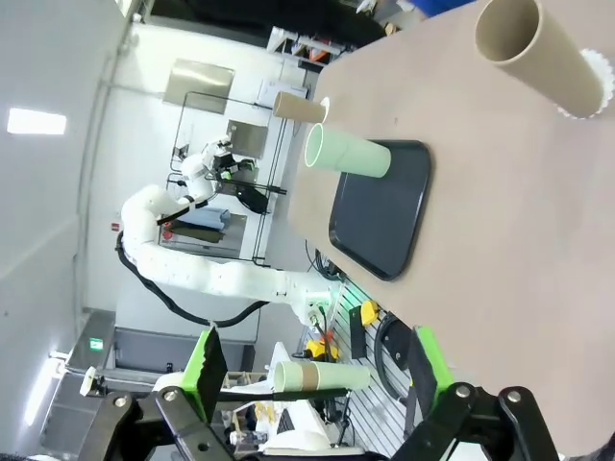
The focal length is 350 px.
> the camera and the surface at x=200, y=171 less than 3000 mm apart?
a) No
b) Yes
b
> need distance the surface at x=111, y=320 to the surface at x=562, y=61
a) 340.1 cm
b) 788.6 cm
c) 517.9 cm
c
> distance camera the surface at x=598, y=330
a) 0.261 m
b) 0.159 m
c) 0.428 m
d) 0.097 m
a
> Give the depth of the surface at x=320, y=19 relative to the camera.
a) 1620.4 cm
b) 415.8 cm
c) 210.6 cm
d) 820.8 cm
c
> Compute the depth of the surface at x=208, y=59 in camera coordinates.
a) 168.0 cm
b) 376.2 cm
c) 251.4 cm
b
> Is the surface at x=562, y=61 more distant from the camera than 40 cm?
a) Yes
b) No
b
